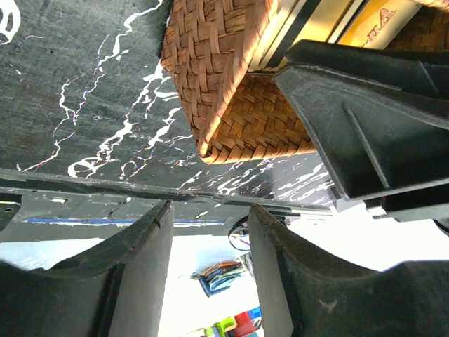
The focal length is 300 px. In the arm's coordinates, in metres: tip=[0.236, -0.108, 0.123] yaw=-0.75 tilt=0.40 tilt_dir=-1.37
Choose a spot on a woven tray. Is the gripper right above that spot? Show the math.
Woven tray: pixel (247, 128)
Where the gripper would land: (158, 63)
Gap right in the image ~ 0.040 m
Gap up in the image ~ -0.017 m
Image right, in the arm's axes = (cos(yaw), sin(yaw)) = (cos(-0.75), sin(-0.75)) = (0.732, -0.682)
Image up, in the arm's axes = (-sin(yaw), cos(yaw)) = (0.682, 0.732)
Move = gap right * image right + gap up * image up = 0.040 * (0.732, -0.682) + (-0.017) * (0.682, 0.732) = (0.018, -0.040) m
New position = tip + move = (0.236, -0.108) + (0.018, -0.040) = (0.254, -0.148) m
Distance to move = sqrt(0.018**2 + (-0.040)**2) = 0.044 m
Lined up (within 0.02 m)? 0.044 >= 0.02, so no
